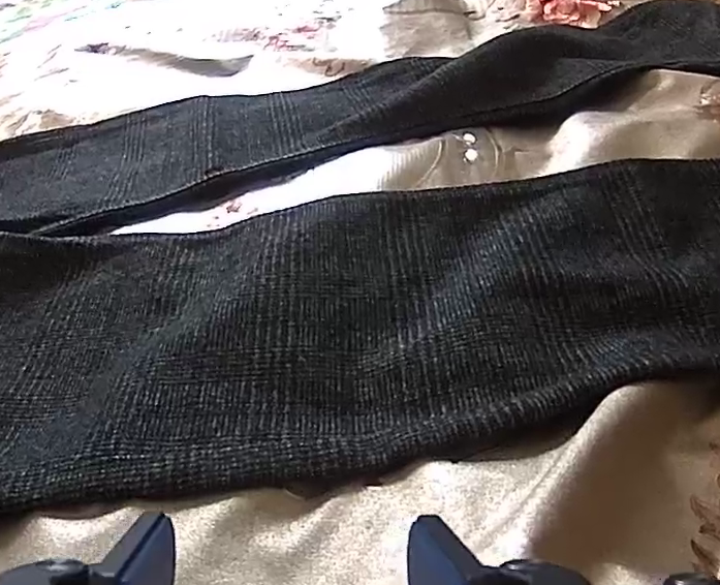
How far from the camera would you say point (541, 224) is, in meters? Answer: 0.319
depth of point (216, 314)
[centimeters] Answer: 28.8
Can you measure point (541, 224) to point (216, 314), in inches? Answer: 5.5
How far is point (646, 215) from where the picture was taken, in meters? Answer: 0.321
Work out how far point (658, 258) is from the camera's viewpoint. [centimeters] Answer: 30.2
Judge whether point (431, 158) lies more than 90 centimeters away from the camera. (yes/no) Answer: no
